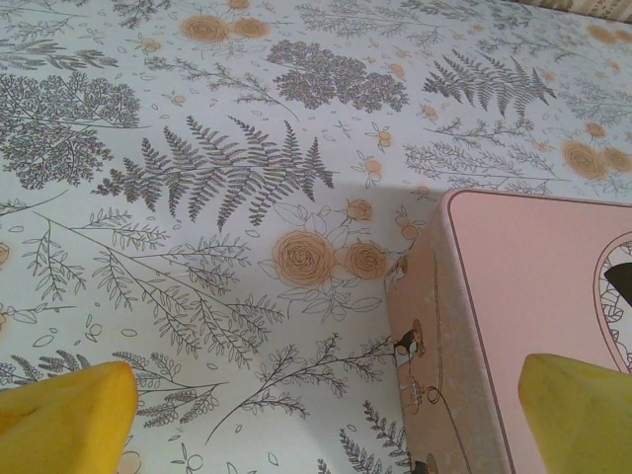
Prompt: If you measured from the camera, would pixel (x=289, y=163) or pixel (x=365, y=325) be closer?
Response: pixel (x=365, y=325)

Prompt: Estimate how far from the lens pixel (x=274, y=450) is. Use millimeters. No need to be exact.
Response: 189

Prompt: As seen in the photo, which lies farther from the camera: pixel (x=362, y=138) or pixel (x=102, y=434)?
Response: pixel (x=362, y=138)

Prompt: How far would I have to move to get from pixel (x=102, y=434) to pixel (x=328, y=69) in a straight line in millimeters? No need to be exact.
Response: 333

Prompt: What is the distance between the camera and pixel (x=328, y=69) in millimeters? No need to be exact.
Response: 347

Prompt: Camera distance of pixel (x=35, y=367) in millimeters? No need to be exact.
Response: 186

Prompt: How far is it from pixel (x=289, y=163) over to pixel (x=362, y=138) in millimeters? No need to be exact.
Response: 68

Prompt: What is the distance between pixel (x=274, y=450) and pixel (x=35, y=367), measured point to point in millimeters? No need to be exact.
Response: 124

